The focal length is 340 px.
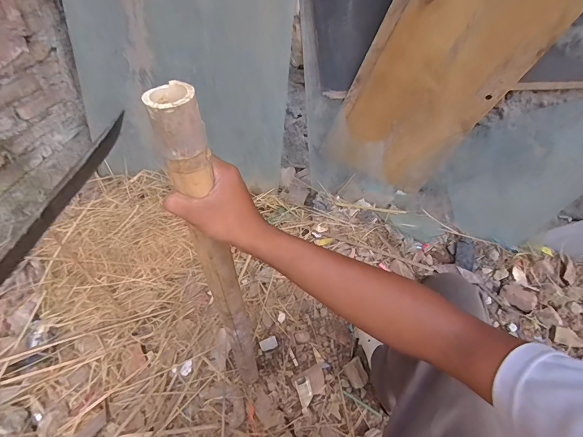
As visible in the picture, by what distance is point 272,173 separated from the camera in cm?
120.0

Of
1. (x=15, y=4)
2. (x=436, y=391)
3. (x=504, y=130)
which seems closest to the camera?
(x=436, y=391)

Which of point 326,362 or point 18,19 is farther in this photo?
point 18,19

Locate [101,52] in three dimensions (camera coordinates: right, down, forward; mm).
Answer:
(-562, -501, 1103)

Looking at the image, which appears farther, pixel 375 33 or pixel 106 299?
pixel 106 299

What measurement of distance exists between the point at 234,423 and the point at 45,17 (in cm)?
131.7

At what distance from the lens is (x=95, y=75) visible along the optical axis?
1134mm

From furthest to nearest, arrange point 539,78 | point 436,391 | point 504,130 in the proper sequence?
point 504,130, point 539,78, point 436,391

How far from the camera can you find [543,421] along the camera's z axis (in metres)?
0.24

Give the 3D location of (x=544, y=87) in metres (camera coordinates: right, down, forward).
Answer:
(0.678, -0.352, 0.852)

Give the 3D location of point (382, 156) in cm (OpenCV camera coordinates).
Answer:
(31.2, -20.9, 113.9)

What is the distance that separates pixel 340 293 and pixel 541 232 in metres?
1.15

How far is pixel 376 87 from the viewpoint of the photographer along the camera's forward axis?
997mm

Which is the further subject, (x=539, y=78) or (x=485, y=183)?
(x=485, y=183)

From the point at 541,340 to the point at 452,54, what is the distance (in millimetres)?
815

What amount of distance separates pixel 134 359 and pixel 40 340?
24.4 centimetres

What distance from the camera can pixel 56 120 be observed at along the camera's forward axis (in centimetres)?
126.1

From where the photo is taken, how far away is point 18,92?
1.15 m

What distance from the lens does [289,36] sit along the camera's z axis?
1.02 metres

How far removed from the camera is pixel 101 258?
1082 millimetres

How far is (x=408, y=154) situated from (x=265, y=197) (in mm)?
517

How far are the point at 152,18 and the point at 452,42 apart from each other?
855 millimetres

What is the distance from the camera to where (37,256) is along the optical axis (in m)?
1.11
